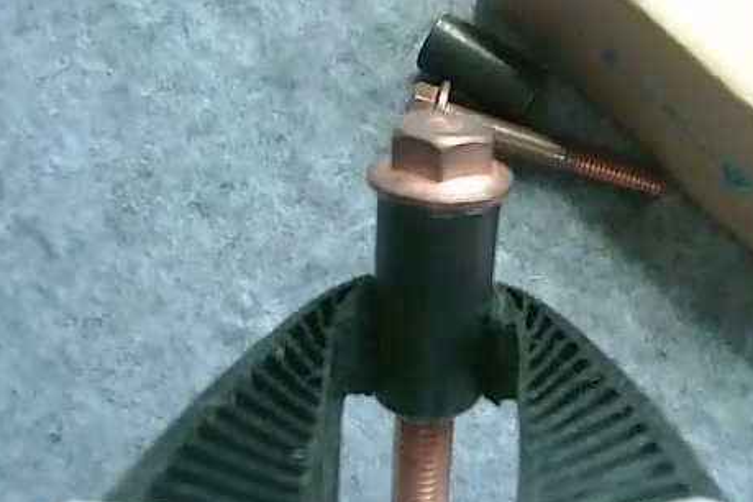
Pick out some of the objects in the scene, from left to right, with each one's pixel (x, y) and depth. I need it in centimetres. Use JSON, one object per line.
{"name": "copper bolt", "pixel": [435, 159], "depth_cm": 10.1}
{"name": "copper bolt", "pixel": [512, 141], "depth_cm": 20.4}

